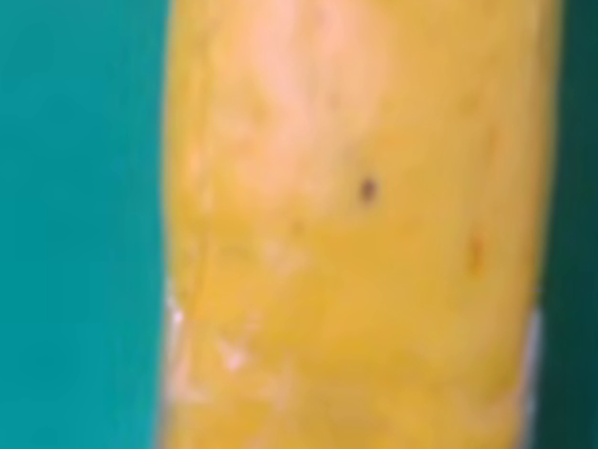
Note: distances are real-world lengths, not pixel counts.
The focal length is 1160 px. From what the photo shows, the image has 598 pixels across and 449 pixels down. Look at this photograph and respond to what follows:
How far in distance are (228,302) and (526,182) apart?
2.7 cm

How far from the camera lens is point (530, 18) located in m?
0.099

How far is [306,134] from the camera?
0.321ft

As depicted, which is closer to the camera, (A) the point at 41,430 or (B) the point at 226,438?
(B) the point at 226,438

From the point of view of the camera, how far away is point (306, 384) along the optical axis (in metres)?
0.100

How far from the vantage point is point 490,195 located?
0.100 m

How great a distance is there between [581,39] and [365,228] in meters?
0.037

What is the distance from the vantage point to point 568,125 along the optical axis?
12.2 cm

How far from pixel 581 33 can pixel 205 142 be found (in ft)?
0.143

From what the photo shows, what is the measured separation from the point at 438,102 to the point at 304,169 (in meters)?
0.012

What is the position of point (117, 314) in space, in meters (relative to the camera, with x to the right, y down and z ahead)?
(-0.020, 0.010, 0.125)

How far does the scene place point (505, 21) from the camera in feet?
0.323

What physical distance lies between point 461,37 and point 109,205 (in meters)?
0.044

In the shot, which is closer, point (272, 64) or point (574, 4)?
point (272, 64)

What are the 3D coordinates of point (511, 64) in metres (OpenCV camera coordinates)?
(0.017, -0.013, 0.099)

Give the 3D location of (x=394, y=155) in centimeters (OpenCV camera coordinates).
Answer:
(0.8, -0.6, 9.8)

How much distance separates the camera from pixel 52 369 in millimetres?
126

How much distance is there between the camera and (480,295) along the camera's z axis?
100 mm

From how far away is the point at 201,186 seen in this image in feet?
0.331

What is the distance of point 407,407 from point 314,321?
1.1cm

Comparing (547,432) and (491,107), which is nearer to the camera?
(491,107)
